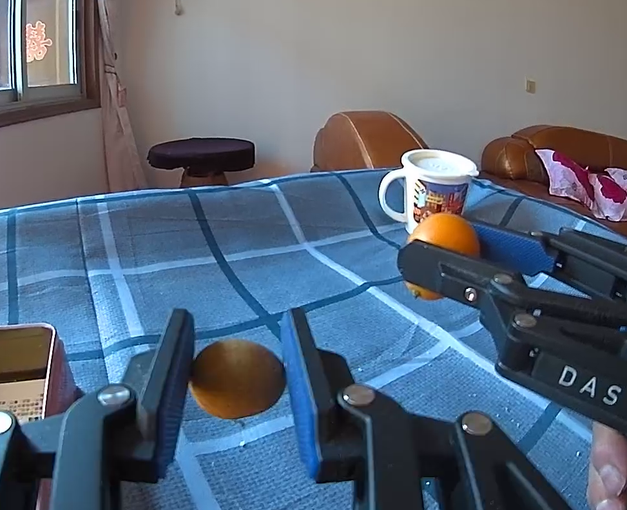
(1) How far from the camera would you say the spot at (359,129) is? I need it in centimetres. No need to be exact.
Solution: 145 cm
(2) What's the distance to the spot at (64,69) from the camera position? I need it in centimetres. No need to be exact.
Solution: 170 cm
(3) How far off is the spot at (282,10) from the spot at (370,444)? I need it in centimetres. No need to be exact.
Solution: 256 cm
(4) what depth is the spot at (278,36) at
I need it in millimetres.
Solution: 2178 mm
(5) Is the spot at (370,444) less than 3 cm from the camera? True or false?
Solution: false
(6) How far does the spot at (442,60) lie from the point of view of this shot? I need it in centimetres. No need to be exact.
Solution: 230 cm
